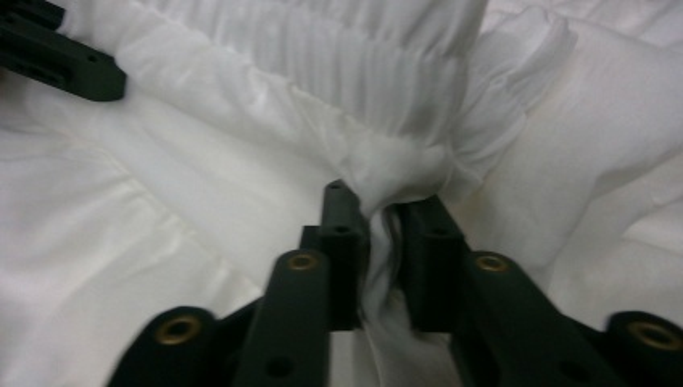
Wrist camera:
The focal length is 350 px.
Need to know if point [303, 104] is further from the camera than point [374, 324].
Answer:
Yes.
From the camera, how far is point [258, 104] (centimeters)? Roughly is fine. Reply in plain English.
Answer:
Close to 12 centimeters.
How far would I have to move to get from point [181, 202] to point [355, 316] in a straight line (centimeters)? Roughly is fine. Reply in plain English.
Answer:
They're about 11 centimeters apart.
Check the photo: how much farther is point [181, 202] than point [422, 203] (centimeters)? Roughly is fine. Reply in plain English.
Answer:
6 centimeters more distance.
